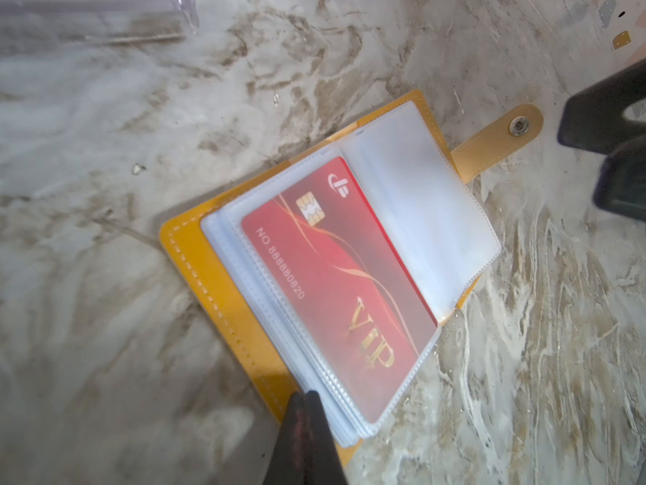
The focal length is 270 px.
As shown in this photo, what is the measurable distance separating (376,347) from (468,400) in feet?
0.263

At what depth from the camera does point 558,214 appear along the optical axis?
0.252 metres

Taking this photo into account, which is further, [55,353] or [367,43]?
[367,43]

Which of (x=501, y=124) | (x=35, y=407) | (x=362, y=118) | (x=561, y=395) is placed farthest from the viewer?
(x=561, y=395)

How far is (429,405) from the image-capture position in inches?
5.21

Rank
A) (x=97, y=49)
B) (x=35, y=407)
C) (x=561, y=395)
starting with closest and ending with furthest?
(x=35, y=407)
(x=97, y=49)
(x=561, y=395)

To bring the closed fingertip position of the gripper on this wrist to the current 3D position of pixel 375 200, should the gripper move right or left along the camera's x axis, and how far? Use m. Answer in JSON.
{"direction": "right", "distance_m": 0.031}

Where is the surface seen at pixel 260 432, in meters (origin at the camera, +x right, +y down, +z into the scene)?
(-0.022, 0.061, 0.090)

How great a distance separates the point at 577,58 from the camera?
1.203 feet

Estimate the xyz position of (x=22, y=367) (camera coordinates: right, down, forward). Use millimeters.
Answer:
(-78, 30, 63)

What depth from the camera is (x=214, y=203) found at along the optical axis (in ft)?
0.306

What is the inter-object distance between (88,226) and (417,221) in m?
0.131

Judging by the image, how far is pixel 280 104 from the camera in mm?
122

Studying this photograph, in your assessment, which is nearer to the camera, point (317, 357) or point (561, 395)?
point (317, 357)

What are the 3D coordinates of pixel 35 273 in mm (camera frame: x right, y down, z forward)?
(-79, 8, 68)

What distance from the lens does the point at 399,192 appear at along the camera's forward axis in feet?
0.446

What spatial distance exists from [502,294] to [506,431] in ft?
0.243

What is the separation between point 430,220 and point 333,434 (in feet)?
0.333

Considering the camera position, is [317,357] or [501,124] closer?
[317,357]

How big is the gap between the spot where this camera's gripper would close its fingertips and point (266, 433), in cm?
1.4

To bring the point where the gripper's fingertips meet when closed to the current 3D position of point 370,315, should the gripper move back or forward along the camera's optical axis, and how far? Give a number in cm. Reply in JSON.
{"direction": "forward", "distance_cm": 1.7}

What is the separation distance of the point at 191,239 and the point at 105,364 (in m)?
0.041

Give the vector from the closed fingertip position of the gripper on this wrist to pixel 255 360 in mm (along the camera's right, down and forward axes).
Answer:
(-15, -18, -3)

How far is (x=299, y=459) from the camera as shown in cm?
6.5

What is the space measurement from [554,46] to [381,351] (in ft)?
1.315

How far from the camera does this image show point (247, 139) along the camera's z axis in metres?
0.111

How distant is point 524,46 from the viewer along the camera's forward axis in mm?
285
